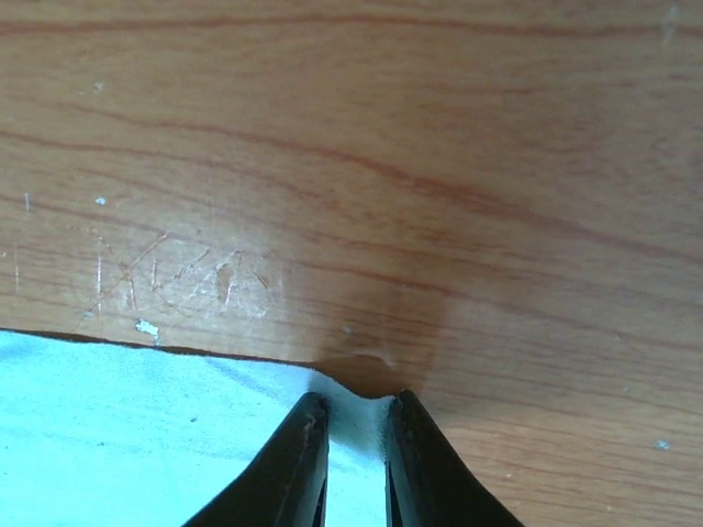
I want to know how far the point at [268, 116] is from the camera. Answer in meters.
Approximately 0.069 meters.

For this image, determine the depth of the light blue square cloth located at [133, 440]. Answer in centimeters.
10.8 centimeters, roughly.

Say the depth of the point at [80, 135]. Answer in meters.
Close to 0.073 meters.

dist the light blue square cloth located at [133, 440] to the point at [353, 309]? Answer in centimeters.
approx 7.0 centimeters

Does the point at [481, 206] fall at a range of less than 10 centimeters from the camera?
yes

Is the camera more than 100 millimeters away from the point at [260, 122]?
no

